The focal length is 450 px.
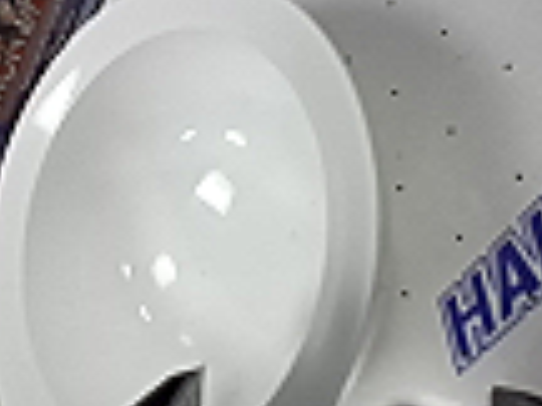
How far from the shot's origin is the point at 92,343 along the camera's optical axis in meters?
0.17

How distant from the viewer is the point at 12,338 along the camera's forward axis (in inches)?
6.36

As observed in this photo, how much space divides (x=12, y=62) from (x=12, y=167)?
12.4cm

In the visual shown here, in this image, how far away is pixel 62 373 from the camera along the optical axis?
0.519 feet

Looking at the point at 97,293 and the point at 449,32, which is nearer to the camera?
the point at 449,32

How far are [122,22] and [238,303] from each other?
0.11 metres

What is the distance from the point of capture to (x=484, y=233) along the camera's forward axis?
13.8 centimetres

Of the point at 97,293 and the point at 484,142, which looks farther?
the point at 97,293

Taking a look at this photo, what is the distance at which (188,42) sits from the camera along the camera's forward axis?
0.14 meters

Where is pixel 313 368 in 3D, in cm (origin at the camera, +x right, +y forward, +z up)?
(1.0, 10.1, -3.7)

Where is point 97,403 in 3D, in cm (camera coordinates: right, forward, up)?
(-5.8, 15.3, -6.7)

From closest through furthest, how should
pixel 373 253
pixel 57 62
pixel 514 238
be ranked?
pixel 373 253
pixel 514 238
pixel 57 62

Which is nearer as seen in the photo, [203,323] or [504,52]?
[504,52]

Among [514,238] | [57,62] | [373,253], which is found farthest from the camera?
[57,62]

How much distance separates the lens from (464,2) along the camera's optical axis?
151 millimetres

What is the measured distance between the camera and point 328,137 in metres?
0.10

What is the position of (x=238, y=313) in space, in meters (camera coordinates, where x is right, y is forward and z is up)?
(-0.012, 0.172, -0.042)

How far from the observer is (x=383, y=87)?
0.16 metres

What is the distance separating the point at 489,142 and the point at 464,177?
0.01 meters

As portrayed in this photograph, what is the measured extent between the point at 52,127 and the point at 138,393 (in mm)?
100

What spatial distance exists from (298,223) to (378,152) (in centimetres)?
3.8

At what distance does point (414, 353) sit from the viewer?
0.15 meters

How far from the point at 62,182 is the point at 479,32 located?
0.16 m
